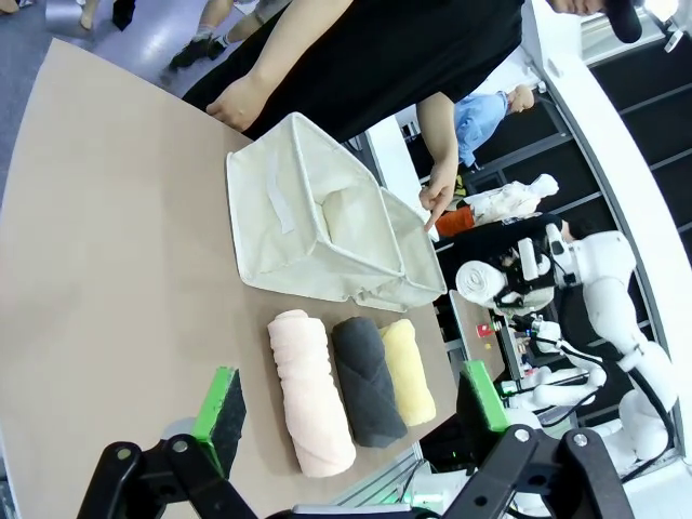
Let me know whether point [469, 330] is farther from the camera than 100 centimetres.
yes
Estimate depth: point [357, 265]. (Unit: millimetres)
That's 549 millimetres.
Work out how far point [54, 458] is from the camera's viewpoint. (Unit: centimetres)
Looks like 21.9 centimetres.
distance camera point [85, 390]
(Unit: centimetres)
27.1 centimetres.
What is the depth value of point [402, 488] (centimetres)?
94.2 centimetres, roughly.
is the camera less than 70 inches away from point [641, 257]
no
